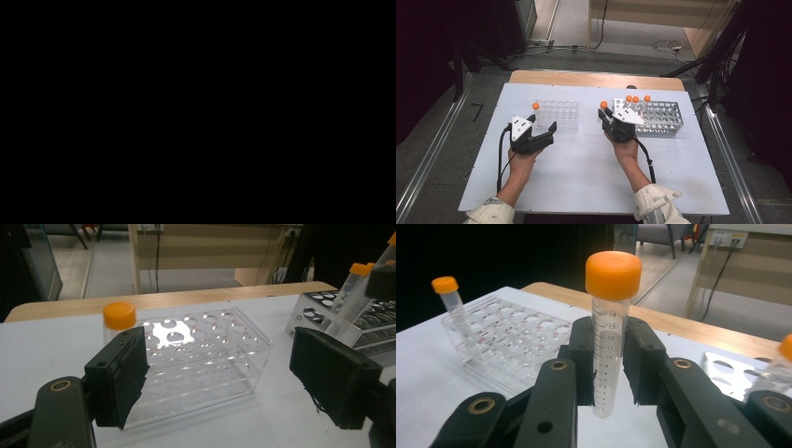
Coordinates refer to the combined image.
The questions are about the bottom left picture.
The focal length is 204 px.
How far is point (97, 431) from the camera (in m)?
0.187
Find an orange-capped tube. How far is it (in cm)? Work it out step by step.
Location: (120, 317)
Opposite edges: (104, 323), (135, 322)
Apparent span = √((135 − 104)² + (323 − 322)²) = 31 px
Real span ≈ 1.9 cm
Distance = focal length × real span ÷ apparent span = 204 × 1.9 ÷ 31 = 12.5 cm
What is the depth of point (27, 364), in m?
0.242
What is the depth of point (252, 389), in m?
0.243
